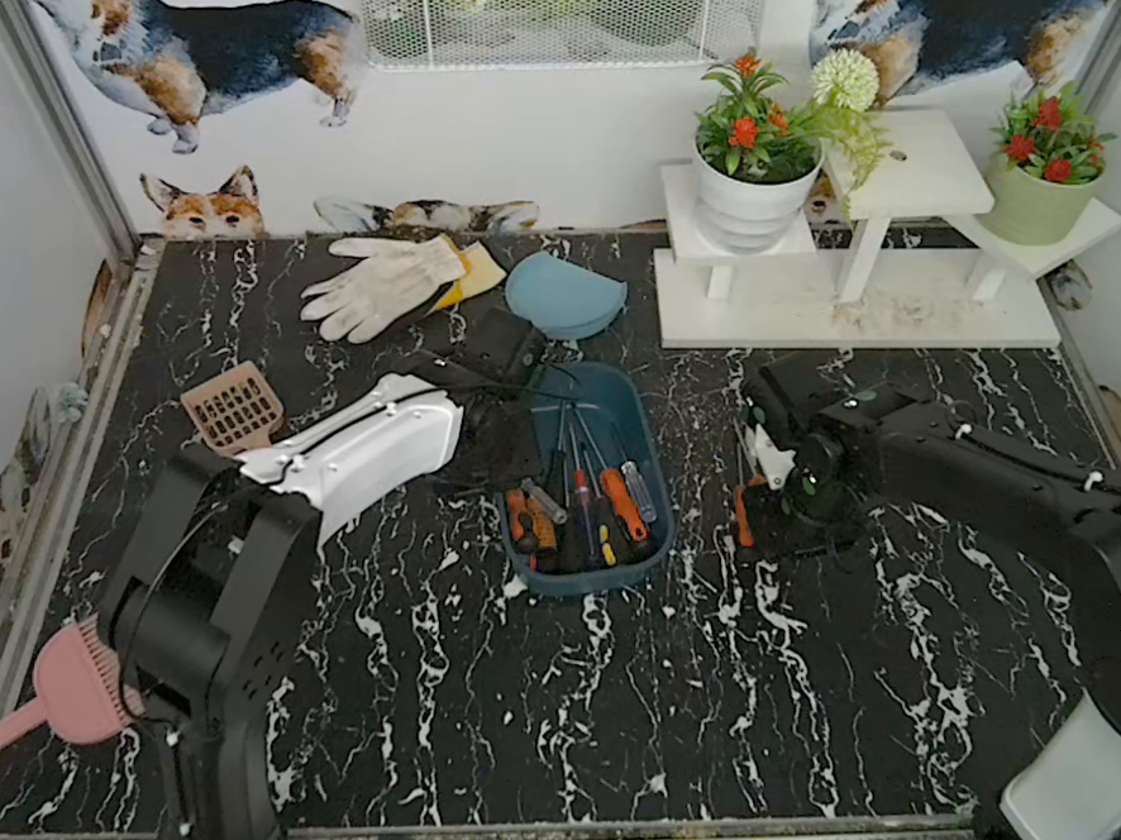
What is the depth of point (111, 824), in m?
0.799
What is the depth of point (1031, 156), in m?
0.936
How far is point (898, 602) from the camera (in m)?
0.919
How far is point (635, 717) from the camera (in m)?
0.858
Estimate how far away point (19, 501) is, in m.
1.023
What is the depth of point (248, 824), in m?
0.628
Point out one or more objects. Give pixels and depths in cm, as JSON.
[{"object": "teal storage box", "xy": [621, 415], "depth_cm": 101.7}, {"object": "white stepped stand", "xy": [901, 253], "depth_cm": 123.5}, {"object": "blue plastic dustpan scoop", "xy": [561, 299], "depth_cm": 117.5}, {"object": "green potted red flowers", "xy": [1046, 175], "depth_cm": 94.1}, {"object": "white potted red flowers", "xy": [757, 171], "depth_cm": 95.6}, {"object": "brown slotted scoop", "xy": [237, 410], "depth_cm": 107.2}]
